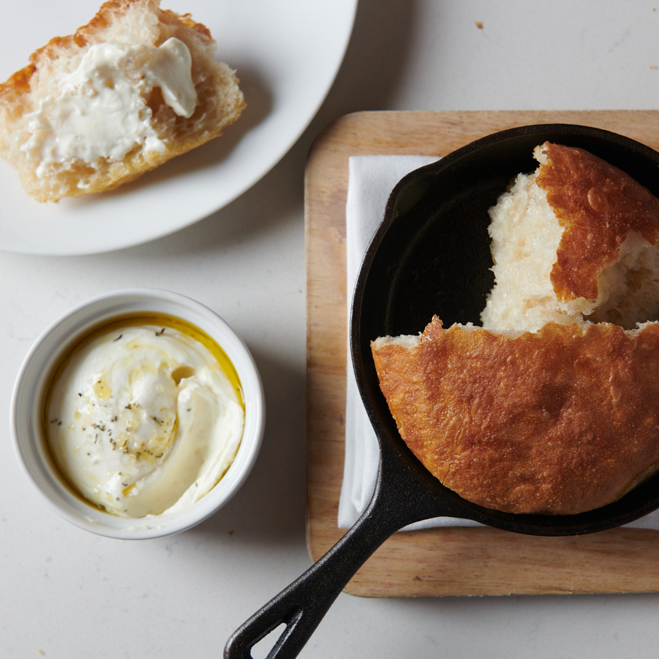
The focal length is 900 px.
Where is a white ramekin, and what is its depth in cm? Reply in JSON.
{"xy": [38, 385], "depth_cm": 32.3}
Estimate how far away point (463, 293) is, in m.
0.34
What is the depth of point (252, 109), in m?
0.35
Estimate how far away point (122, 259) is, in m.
0.36
